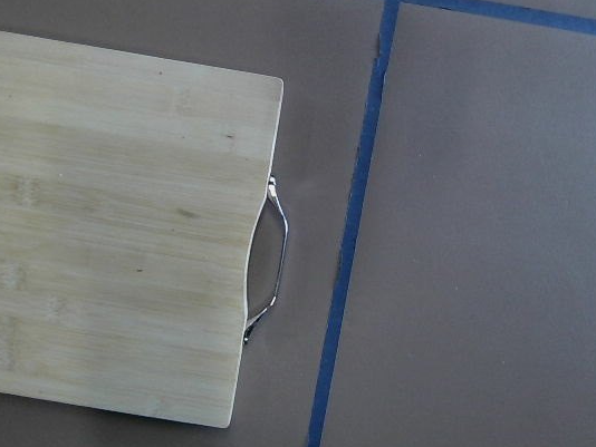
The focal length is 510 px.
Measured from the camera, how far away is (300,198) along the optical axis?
0.356m

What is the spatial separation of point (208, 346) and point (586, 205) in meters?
0.280

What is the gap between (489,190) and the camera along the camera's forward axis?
0.360 m

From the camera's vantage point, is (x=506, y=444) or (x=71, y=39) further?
(x=506, y=444)

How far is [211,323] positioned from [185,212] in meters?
0.077

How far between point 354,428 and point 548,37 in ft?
0.998

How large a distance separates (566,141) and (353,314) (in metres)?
0.191

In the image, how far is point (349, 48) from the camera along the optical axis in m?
0.351

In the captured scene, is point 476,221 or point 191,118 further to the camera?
point 476,221

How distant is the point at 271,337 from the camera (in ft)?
1.184

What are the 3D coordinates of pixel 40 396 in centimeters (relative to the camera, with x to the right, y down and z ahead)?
(-17.4, 11.7, 34.7)

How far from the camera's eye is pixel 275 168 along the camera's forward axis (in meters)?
0.354

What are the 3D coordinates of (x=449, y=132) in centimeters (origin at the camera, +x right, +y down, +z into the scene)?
(10.4, -6.3, 35.7)

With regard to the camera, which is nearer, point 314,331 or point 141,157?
point 141,157

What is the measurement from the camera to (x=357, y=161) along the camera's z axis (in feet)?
1.168

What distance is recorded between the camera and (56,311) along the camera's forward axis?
13.50 inches

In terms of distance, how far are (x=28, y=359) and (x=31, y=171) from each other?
12.7cm

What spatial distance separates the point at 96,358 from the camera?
1.136 ft

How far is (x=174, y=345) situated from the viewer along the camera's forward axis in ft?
1.141

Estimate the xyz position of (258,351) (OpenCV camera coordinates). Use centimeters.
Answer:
(-2.8, 9.0, 36.1)

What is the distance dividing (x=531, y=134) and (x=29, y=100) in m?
0.340
